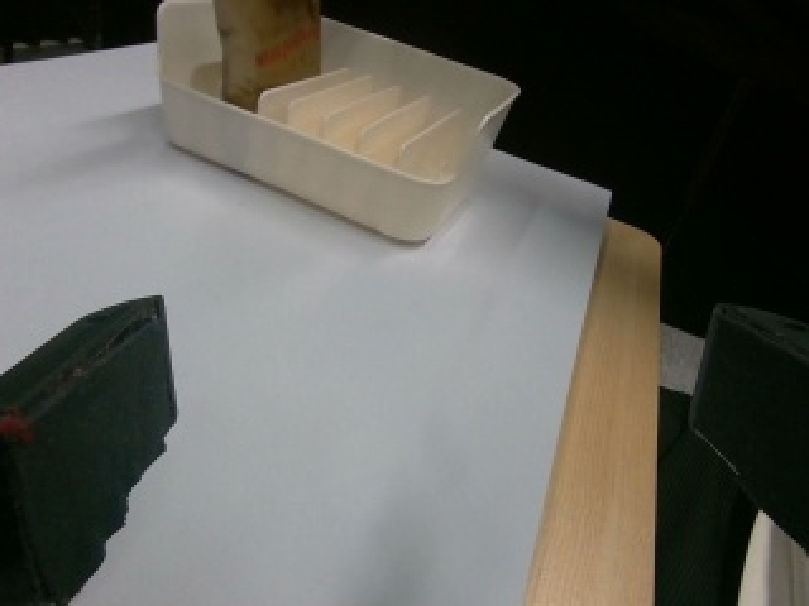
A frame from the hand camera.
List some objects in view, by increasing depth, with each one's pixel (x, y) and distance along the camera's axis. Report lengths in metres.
1. brown snack packet: [266, 44]; 0.362 m
2. white plastic dish rack: [390, 137]; 0.370 m

